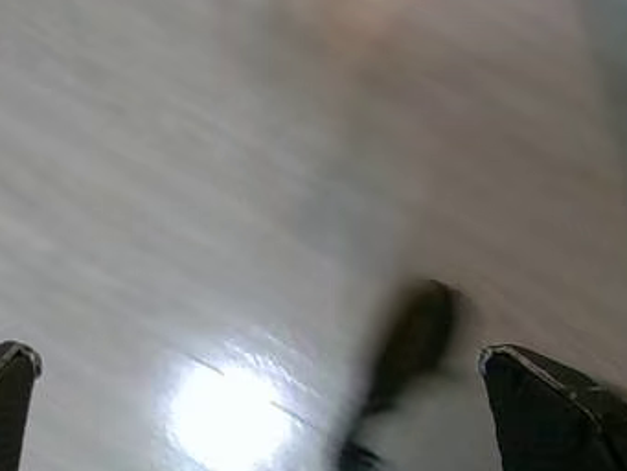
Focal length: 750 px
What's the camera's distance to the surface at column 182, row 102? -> Seen from the camera, the surface at column 182, row 102 lies at a depth of 23.7 in.
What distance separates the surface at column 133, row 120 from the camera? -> Seen from the camera, the surface at column 133, row 120 lies at a depth of 23.7 in.
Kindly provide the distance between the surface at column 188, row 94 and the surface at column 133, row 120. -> The estimated distance from the surface at column 133, row 120 to the surface at column 188, row 94 is 1.9 in.
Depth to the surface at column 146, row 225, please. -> From the look of it, the surface at column 146, row 225 is 23.8 in from the camera.
